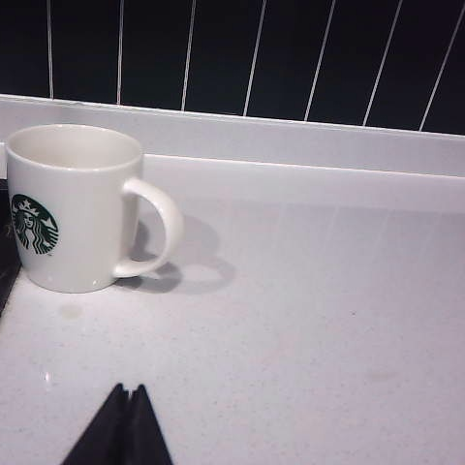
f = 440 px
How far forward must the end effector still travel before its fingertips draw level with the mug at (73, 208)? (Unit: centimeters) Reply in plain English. 16.7 cm forward.
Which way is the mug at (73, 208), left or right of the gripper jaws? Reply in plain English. Left.
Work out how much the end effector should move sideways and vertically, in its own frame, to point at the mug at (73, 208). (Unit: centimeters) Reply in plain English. Move 5.6 cm left and 4.4 cm down.
